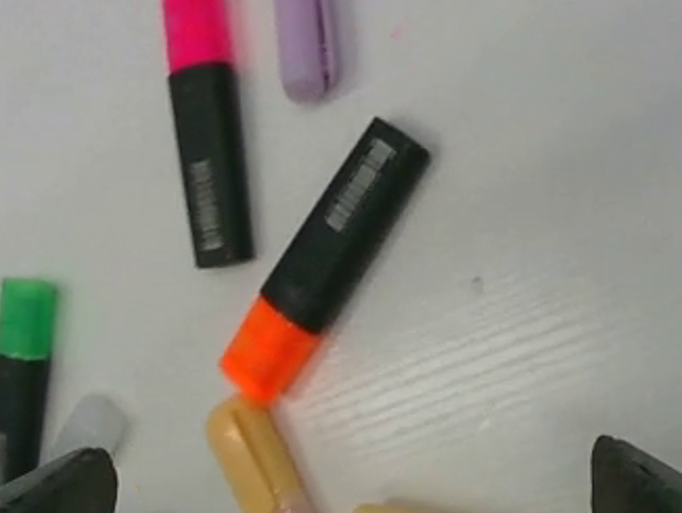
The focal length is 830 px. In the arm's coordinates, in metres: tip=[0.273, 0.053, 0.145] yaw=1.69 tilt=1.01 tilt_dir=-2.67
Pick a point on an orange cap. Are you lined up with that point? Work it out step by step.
Orange cap: pixel (270, 350)
Going straight down, the gripper lands at: (559, 430)
Gap right in the picture ≈ -0.096 m
Gap up in the picture ≈ 0.028 m
Picture right, in the arm's axes = (cos(yaw), sin(yaw)) = (cos(1.69), sin(1.69)) = (-0.119, 0.993)
Picture up, in the arm's axes = (-sin(yaw), cos(yaw)) = (-0.993, -0.119)
Move = gap right × picture right + gap up × picture up = -0.096 × (-0.119, 0.993) + 0.028 × (-0.993, -0.119) = (-0.016, -0.099) m
Goal = tip + move = (0.273, 0.053) + (-0.016, -0.099) = (0.257, -0.046) m
Length of the move = √((-0.016)² + (-0.099)²) = 0.100 m
Lined up (within 0.02 m)? 0.100 ≥ 0.02, so no
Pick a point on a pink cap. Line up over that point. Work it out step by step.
Pink cap: pixel (195, 3)
Going straight down, the gripper lands at: (559, 430)
Gap right in the picture ≈ -0.123 m
Gap up in the picture ≈ 0.156 m
Picture right, in the arm's axes = (cos(yaw), sin(yaw)) = (cos(1.69), sin(1.69)) = (-0.119, 0.993)
Picture up, in the arm's axes = (-sin(yaw), cos(yaw)) = (-0.993, -0.119)
Move = gap right × picture right + gap up × picture up = -0.123 × (-0.119, 0.993) + 0.156 × (-0.993, -0.119) = (-0.140, -0.141) m
Goal = tip + move = (0.273, 0.053) + (-0.140, -0.141) = (0.133, -0.088) m
Length of the move = √((-0.140)² + (-0.141)²) = 0.199 m
Already lined up (within 0.02 m)? 0.199 ≥ 0.02, so no
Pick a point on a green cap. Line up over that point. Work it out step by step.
Green cap: pixel (28, 302)
Going straight down, the gripper lands at: (559, 430)
Gap right in the picture ≈ -0.221 m
Gap up in the picture ≈ 0.053 m
Picture right, in the arm's axes = (cos(yaw), sin(yaw)) = (cos(1.69), sin(1.69)) = (-0.119, 0.993)
Picture up, in the arm's axes = (-sin(yaw), cos(yaw)) = (-0.993, -0.119)
Move = gap right × picture right + gap up × picture up = -0.221 × (-0.119, 0.993) + 0.053 × (-0.993, -0.119) = (-0.026, -0.226) m
Goal = tip + move = (0.273, 0.053) + (-0.026, -0.226) = (0.247, -0.173) m
Length of the move = √((-0.026)² + (-0.226)²) = 0.227 m
Already lined up (within 0.02 m)? 0.227 ≥ 0.02, so no
